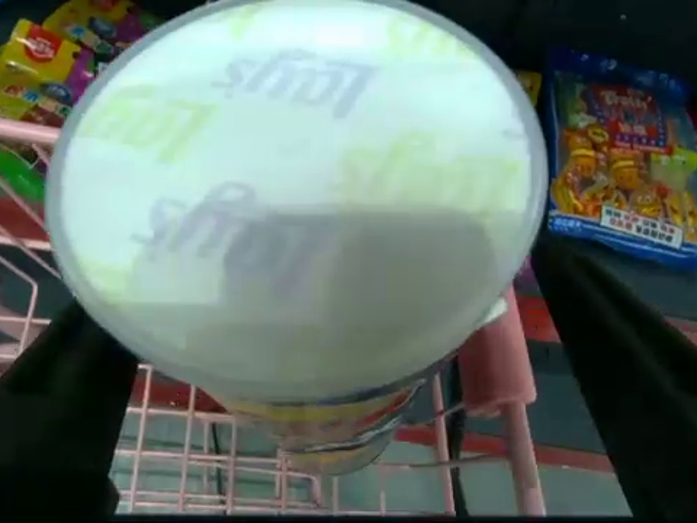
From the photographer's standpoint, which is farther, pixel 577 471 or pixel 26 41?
pixel 577 471

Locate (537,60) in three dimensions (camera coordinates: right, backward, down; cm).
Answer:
(20.8, -54.0, -22.2)

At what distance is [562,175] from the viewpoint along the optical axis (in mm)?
452

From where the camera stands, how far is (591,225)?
1.420ft

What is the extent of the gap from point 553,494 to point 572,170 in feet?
1.933

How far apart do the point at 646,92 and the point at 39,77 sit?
60.6cm

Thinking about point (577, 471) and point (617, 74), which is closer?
point (617, 74)

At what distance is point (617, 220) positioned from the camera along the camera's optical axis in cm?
44.0

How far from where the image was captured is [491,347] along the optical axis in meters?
0.163

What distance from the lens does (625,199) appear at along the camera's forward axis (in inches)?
17.70

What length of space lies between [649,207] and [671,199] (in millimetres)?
27

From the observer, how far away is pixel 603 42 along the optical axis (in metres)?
0.525

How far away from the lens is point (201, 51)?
0.079 metres

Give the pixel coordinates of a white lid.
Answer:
(294, 204)

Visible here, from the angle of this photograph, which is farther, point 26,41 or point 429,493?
point 429,493

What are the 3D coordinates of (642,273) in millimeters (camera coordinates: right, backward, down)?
(267, -448, 12)

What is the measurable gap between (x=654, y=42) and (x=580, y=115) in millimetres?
131

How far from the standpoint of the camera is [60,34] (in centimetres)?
43.8
